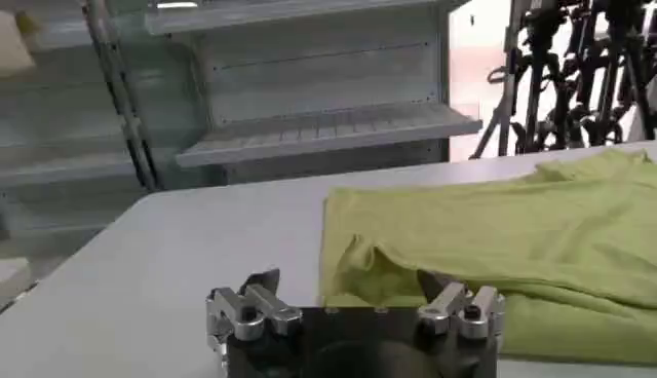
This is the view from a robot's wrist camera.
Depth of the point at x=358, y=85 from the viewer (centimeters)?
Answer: Roughly 128.3 centimeters.
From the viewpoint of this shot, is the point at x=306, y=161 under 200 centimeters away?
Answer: Yes.
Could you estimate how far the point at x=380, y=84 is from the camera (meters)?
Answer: Roughly 1.283 meters.
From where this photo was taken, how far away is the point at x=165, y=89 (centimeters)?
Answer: Roughly 100.9 centimeters.
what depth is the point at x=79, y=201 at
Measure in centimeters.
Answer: Roughly 138.8 centimeters.
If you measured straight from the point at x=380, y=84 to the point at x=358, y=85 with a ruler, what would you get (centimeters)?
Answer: Roughly 8.2 centimeters.
